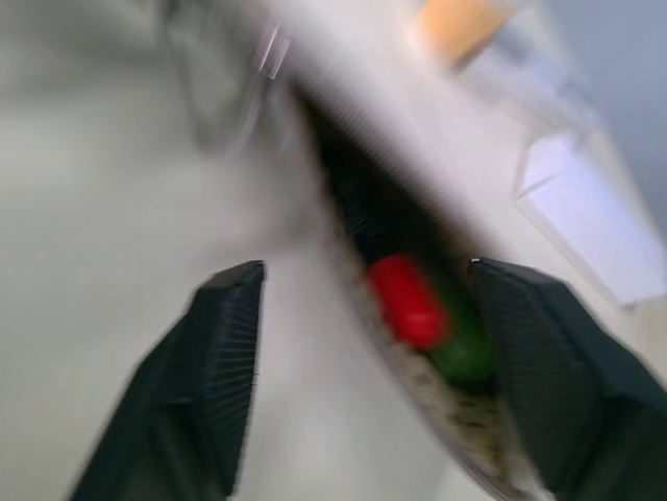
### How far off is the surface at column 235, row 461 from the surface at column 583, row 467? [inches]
Around 2.2 in.

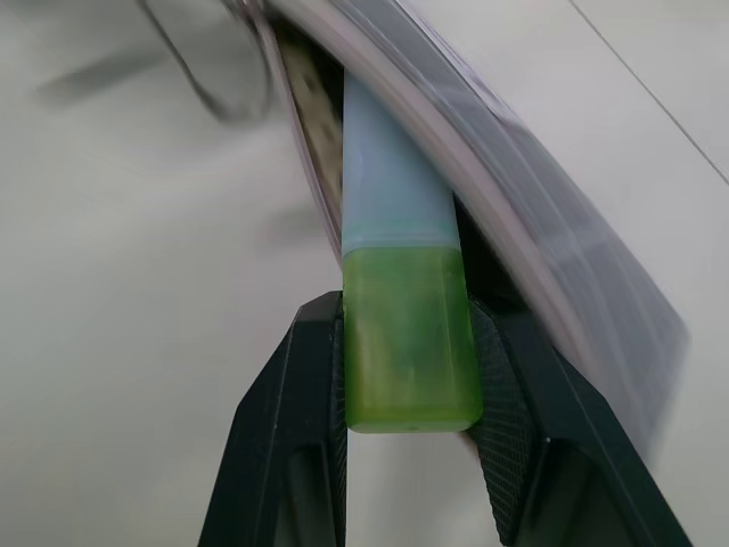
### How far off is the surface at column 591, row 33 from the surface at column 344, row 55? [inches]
Around 11.1 in.

